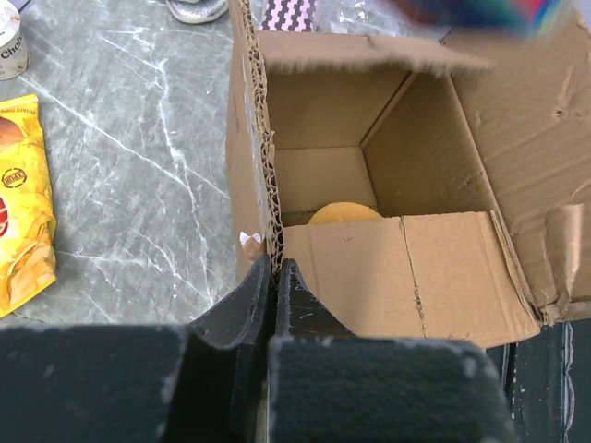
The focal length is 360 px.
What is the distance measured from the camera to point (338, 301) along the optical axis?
224 millimetres

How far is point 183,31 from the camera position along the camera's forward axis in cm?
51.7

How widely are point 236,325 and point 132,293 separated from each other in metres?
0.350

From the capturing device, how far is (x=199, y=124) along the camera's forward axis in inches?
18.49

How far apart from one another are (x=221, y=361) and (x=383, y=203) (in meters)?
0.411

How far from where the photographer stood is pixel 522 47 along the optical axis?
26.6cm

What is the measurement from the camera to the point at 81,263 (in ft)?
1.276

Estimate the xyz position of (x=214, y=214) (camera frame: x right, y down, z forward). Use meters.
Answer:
(-0.095, -0.011, 0.431)

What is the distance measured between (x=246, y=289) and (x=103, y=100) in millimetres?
459

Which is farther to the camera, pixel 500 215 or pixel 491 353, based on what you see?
pixel 491 353

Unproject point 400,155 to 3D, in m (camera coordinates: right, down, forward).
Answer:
(0.118, -0.076, 0.401)

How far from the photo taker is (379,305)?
23.0 centimetres

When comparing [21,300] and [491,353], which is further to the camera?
[491,353]

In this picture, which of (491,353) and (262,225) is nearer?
(262,225)

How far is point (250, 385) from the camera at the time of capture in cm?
6.2

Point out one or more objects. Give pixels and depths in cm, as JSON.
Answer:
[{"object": "express box", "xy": [434, 286], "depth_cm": 24.3}]

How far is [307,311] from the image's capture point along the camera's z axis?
90 millimetres

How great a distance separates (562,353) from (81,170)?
62.0 centimetres
